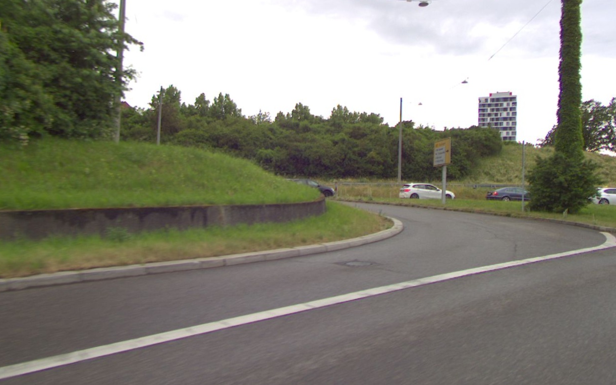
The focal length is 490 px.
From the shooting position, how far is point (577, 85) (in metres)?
25.5

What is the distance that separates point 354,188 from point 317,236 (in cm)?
3425

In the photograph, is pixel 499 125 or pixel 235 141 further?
pixel 499 125

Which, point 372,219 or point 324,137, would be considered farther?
point 324,137

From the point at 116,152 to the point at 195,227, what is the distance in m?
4.28

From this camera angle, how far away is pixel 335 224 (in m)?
14.0

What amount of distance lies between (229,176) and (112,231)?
6.12 metres

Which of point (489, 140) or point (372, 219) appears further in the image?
point (489, 140)

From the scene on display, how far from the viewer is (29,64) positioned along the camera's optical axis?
1199 cm

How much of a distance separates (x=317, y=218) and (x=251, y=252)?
5094 millimetres

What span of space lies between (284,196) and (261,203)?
4.59 ft

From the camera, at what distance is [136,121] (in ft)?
211

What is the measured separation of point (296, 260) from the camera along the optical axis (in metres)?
9.58

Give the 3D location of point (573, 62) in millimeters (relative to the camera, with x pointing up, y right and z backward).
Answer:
(6255, 13161, -25622)

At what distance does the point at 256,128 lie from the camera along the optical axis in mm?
65994

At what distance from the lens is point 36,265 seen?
698 centimetres

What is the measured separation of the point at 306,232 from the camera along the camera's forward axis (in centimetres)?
1212

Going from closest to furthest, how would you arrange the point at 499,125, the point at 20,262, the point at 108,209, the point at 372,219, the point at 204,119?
1. the point at 20,262
2. the point at 108,209
3. the point at 372,219
4. the point at 204,119
5. the point at 499,125

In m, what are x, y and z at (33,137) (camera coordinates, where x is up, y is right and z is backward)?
(1.43, -7.42, -12.73)

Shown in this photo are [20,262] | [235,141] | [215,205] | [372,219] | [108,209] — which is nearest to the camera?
[20,262]

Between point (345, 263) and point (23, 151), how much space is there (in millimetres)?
8274

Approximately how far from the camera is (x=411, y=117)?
77.4m

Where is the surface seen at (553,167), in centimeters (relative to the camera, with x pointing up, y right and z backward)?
(116, 1167, -2460)
